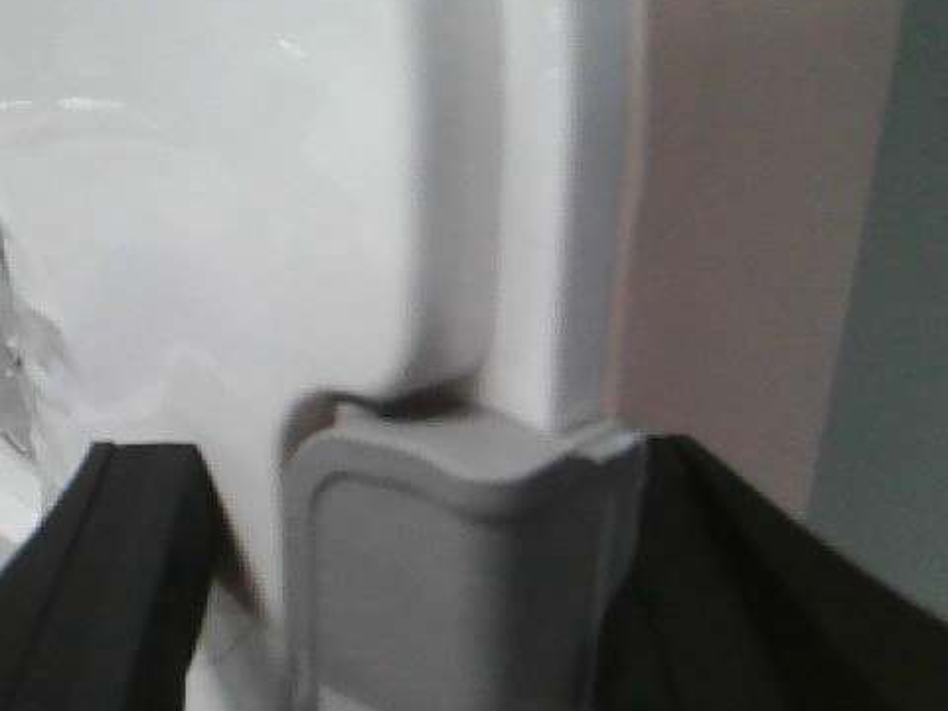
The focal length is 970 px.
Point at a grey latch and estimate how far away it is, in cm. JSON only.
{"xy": [461, 546], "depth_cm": 8.1}
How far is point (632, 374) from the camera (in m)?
0.096
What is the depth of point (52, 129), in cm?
11.5
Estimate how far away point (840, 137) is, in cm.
11.0
